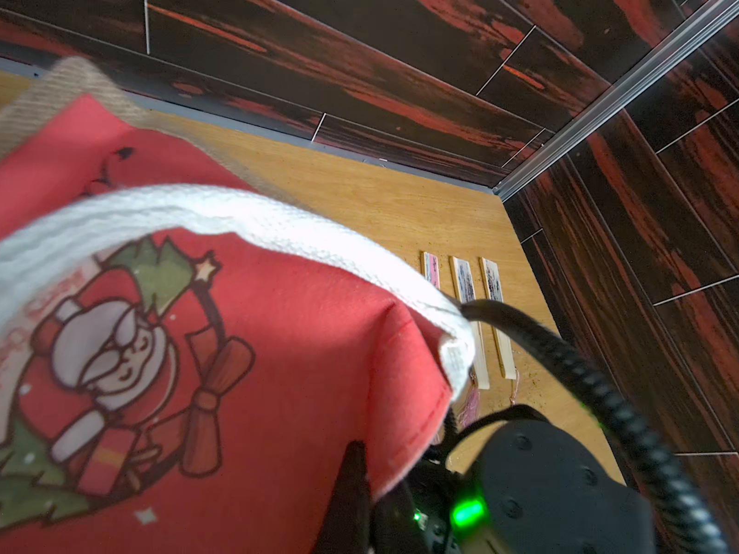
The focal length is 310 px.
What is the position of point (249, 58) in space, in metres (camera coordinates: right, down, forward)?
(-0.145, -0.247, 0.377)

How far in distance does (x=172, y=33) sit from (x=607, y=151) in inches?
28.21

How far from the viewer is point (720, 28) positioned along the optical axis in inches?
19.20

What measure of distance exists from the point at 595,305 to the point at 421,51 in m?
0.540

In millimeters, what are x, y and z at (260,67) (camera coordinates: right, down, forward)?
(-136, -245, 390)

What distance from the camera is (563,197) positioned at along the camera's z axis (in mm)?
666

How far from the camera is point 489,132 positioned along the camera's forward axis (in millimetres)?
598

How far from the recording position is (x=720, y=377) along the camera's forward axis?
0.484 meters

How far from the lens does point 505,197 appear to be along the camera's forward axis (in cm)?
76.9

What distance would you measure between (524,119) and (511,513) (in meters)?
0.633

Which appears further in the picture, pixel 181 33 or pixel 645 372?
pixel 645 372

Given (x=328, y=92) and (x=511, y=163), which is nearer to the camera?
(x=328, y=92)

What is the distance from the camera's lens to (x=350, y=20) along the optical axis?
0.366 metres

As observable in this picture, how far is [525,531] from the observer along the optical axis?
120 mm

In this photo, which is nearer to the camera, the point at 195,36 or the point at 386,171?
the point at 195,36

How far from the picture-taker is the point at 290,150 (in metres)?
0.465

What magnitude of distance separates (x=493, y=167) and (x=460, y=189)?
109 millimetres

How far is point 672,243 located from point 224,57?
0.723 metres

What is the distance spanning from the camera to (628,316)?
57.5cm

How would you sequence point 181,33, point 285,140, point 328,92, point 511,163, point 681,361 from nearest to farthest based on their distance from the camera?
point 181,33 → point 328,92 → point 285,140 → point 681,361 → point 511,163

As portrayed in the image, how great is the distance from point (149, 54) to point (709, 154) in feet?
2.600

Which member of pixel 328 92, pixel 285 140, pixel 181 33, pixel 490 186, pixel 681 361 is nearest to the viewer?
pixel 181 33

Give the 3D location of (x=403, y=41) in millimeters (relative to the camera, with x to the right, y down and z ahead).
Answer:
(44, -282, 403)
